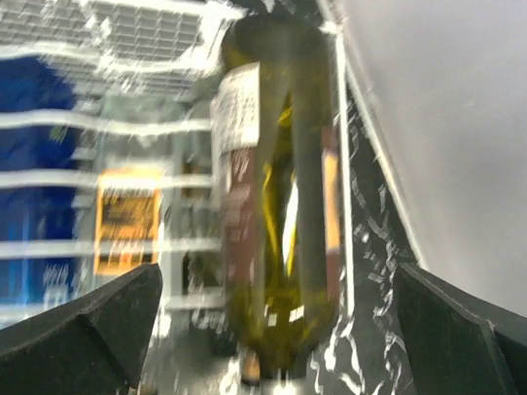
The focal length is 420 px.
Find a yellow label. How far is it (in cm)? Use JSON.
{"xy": [127, 223], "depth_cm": 30.6}
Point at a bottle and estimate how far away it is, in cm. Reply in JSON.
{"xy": [270, 108], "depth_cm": 24.4}
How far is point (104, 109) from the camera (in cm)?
32.8
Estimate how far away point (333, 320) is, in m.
0.264
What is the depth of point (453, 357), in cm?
9.8
